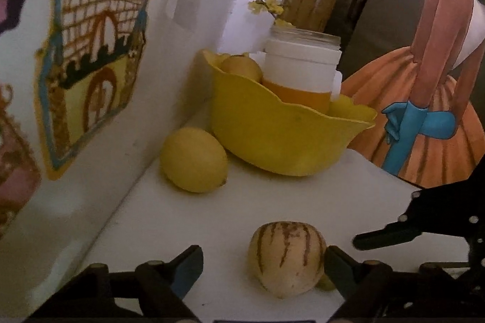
### How far does the yellow bowl lie from the point of view of this shot, in inches? Format: JSON
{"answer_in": 9.5}

### Say the depth of the yellow fruit seen at (193, 160). Use inches. Format: JSON
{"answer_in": 7.9}

### The striped melon — depth, in inches? Format: JSON
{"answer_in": 5.9}

### Teleop here, how wide is the yellow fruit seen at (193, 160) so I can set the jaws, in inches? Format: JSON
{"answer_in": 2.2}

### how far is the striped melon seen at (286, 253) from the yellow bowl seen at (288, 139) in real life
Use inches. Format: JSON
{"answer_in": 4.9}

